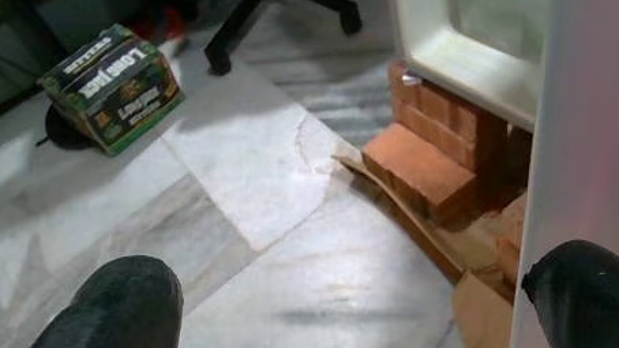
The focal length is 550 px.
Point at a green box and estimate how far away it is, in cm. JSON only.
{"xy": [113, 75], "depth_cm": 121.6}
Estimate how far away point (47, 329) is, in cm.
7.1
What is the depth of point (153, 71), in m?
1.26
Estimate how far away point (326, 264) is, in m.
0.98
